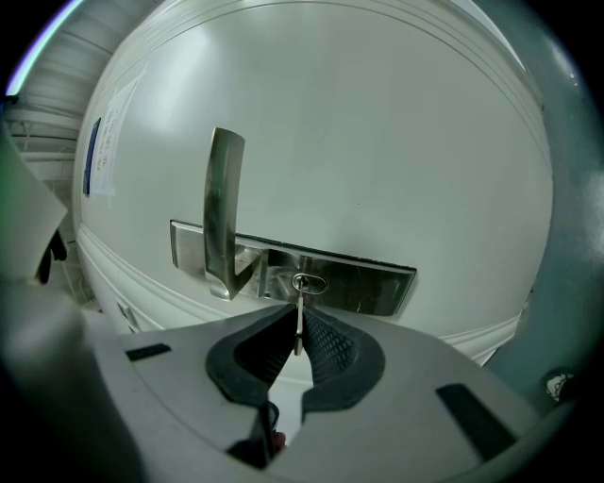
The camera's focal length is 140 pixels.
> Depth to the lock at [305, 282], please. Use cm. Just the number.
14.8
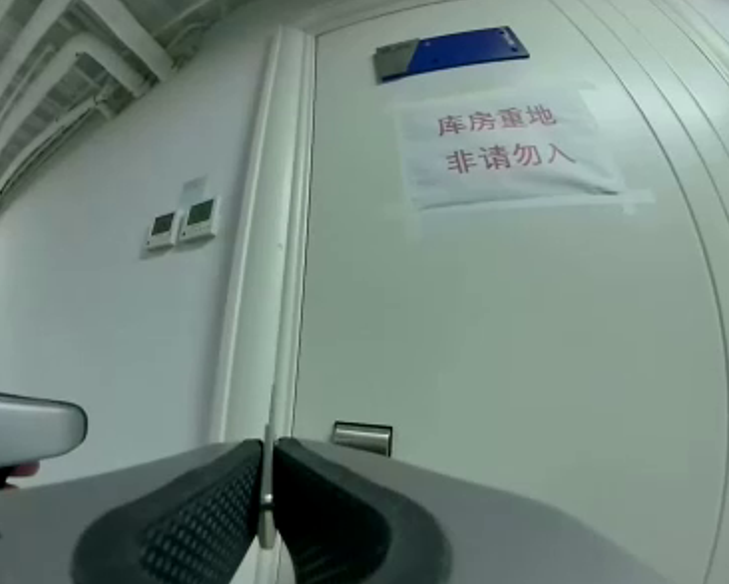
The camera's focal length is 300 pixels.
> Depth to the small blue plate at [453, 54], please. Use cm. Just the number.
50.0
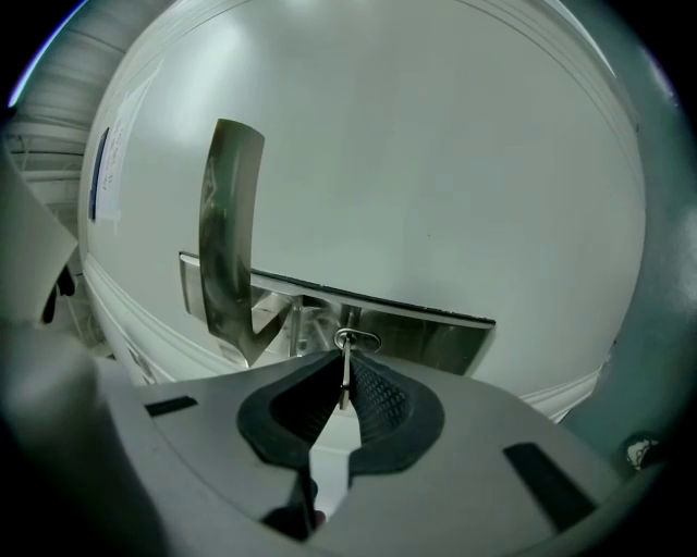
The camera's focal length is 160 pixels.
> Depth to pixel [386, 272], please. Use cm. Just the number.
11.9
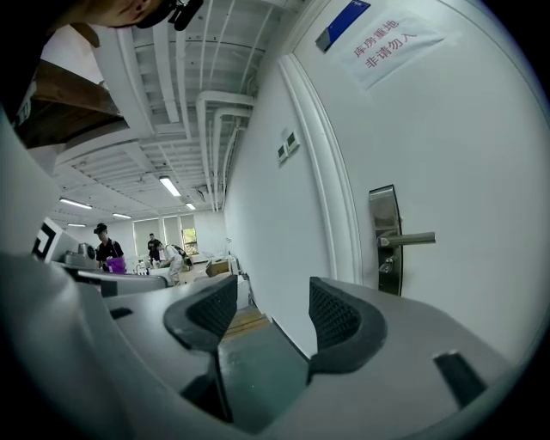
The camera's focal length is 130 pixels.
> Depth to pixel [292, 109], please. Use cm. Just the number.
55.0
